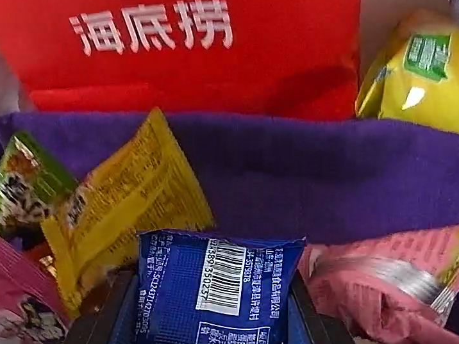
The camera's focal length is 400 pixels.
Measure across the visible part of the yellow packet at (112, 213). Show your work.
Real span ~ 7.7 cm
Opposite edges: (53, 253), (188, 164)
Apparent span = sqrt((188 - 53)**2 + (253 - 164)**2) = 162 px
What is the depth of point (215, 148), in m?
0.228
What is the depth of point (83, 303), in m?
0.154
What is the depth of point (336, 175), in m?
0.208
